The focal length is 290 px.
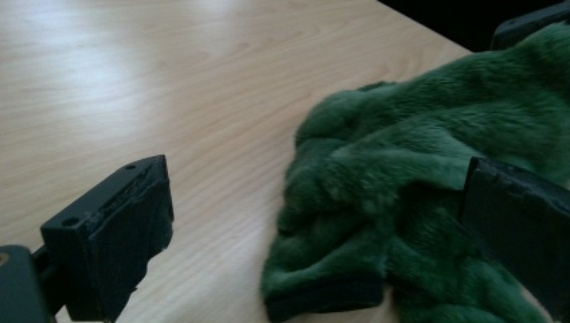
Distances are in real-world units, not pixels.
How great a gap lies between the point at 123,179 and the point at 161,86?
0.177m

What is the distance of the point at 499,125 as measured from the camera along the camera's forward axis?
0.115 meters

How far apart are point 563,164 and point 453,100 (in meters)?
0.049

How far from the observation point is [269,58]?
0.974 feet

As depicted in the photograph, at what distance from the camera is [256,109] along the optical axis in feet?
0.768

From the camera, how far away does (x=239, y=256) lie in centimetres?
14.9

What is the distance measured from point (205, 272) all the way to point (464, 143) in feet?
0.429

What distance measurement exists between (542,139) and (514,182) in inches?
2.36

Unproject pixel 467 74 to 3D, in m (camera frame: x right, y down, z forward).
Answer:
(0.087, -0.041, 0.136)

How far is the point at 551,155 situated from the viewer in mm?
110

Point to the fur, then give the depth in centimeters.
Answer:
(416,202), 12.7 centimeters

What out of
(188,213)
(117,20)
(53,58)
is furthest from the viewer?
(117,20)

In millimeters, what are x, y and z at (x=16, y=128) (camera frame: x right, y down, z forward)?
(-156, -19, 168)

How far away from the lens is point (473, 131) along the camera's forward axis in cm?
11.9

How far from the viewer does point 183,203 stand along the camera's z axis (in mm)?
162

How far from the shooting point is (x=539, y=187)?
2.61 inches

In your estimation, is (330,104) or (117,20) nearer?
(330,104)

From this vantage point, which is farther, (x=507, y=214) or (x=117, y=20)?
(x=117, y=20)
